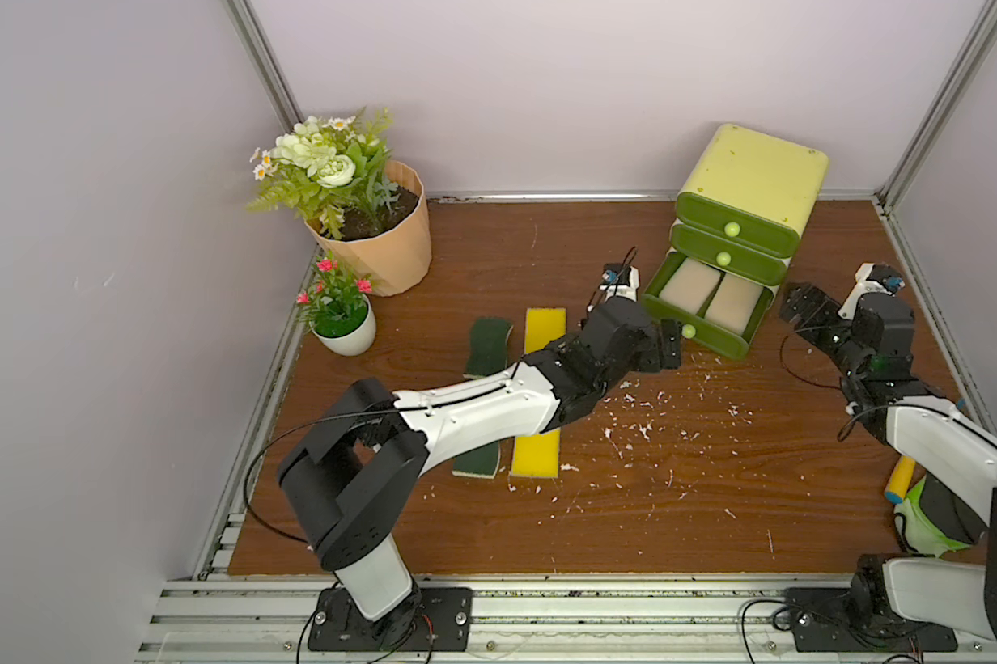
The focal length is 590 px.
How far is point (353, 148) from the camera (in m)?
0.871
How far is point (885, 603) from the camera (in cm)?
64.2
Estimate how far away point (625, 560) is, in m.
0.798
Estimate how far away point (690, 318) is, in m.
0.988
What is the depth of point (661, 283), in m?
1.065
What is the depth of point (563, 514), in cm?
83.6
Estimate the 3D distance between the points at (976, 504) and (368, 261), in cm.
85.9
